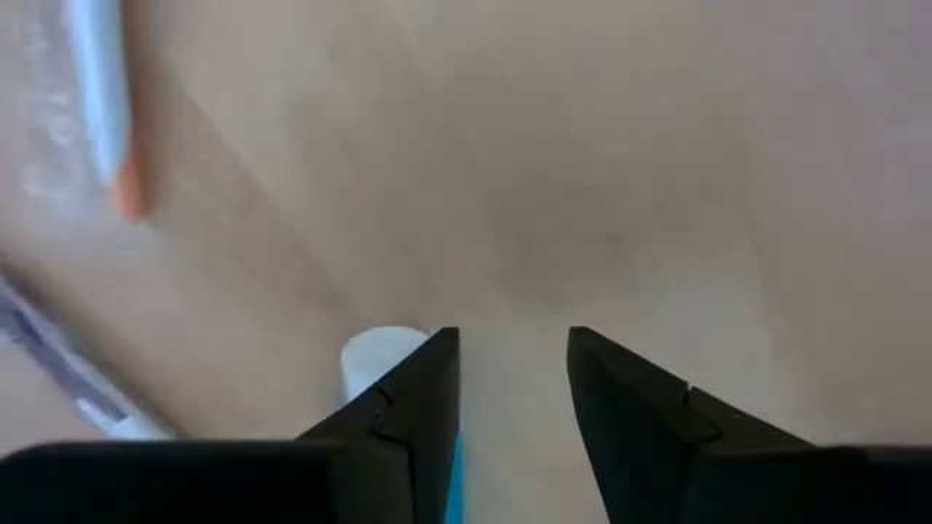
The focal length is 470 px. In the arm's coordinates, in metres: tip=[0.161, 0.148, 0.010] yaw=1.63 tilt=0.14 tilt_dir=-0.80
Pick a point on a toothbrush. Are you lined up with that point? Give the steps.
Toothbrush: at (111, 111)
Going straight down, the gripper lands at: (515, 295)
Gap right in the picture ≈ -0.098 m
Gap up in the picture ≈ 0.048 m
Picture right, in the arm's axes = (cos(yaw), sin(yaw)) = (cos(1.63), sin(1.63)) = (-0.059, 0.998)
Picture up, in the arm's axes = (-sin(yaw), cos(yaw)) = (-0.998, -0.059)
Move = gap right · picture right + gap up · picture up = -0.098 · (-0.059, 0.998) + 0.048 · (-0.998, -0.059) = (-0.042, -0.101) m
New position = tip + move = (0.161, 0.148) + (-0.042, -0.101) = (0.119, 0.047) m
Distance to move = √((-0.042)² + (-0.101)²) = 0.109 m
Lined up (within 0.02 m)? 0.109 ≥ 0.02, so no
